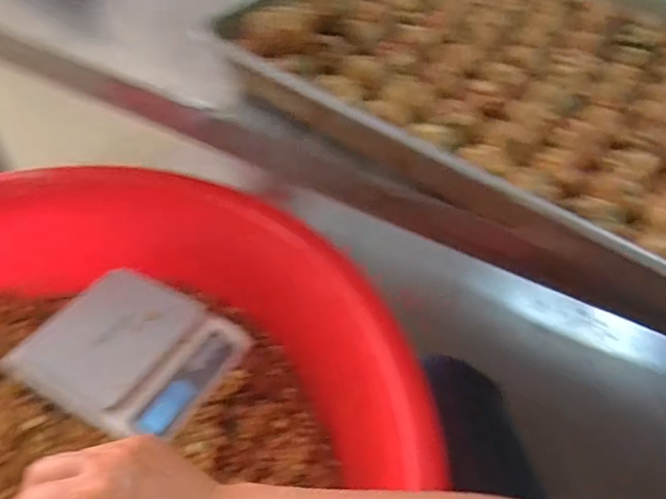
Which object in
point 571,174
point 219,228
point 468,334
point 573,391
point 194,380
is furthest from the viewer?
point 468,334

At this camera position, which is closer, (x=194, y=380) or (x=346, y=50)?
(x=346, y=50)

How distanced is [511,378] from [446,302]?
22.3 centimetres

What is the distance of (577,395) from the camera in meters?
1.103

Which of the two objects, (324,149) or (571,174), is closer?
(571,174)

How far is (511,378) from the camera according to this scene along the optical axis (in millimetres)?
1183

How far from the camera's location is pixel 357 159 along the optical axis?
42.8cm

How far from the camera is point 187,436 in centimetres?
51.6

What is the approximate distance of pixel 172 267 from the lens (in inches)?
26.01

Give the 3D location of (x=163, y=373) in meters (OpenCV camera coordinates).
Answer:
(-0.165, 0.122, 0.544)

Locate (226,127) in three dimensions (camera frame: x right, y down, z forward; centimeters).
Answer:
(-9.2, -10.6, 47.8)

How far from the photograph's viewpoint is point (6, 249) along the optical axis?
63.3 centimetres

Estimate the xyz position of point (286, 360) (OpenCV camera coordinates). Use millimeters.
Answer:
(-52, 127, 616)

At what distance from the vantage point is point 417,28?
19.53 inches

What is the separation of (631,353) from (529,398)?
0.250m

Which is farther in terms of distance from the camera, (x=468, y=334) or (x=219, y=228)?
(x=468, y=334)

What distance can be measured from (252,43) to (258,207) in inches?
7.23

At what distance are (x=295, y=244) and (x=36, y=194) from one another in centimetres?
29.2

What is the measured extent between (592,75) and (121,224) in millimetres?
518

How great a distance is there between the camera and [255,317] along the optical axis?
0.654 m

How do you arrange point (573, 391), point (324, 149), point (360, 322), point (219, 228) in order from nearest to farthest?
point (324, 149) < point (360, 322) < point (219, 228) < point (573, 391)

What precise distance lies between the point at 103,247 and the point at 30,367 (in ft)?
0.506

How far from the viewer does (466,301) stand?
1.212 m
